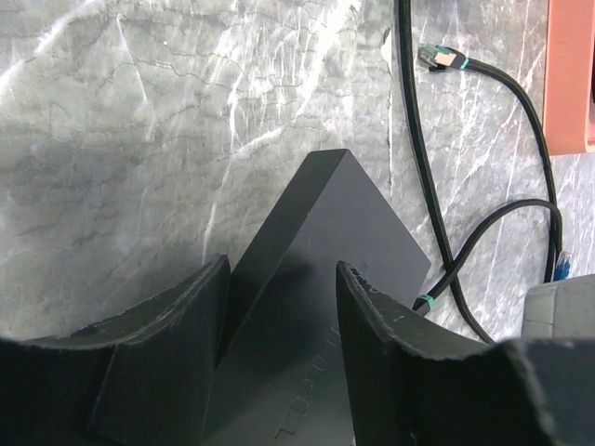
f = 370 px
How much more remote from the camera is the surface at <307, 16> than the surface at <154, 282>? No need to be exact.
The surface at <307, 16> is farther by 3 centimetres.
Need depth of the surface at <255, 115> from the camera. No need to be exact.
It's roughly 16 centimetres from the lens.
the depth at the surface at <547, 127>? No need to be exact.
Close to 39 centimetres.
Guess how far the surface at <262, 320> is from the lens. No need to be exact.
Looks like 15 centimetres.
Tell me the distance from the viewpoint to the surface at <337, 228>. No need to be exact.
17 centimetres.
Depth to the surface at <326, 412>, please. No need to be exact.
About 18 centimetres.
